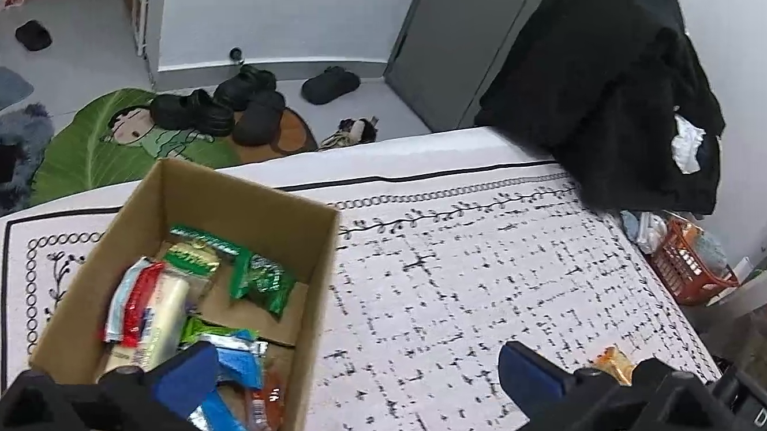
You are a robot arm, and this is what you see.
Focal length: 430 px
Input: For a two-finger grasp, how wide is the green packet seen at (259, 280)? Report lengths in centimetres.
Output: 4.8 centimetres.
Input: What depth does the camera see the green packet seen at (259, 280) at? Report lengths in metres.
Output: 0.328 metres.
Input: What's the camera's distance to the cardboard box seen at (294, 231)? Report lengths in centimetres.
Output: 33.1 centimetres.
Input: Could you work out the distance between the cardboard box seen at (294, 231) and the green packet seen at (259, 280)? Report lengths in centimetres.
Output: 4.8 centimetres.
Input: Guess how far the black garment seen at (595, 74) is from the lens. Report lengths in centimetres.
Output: 50.1 centimetres.
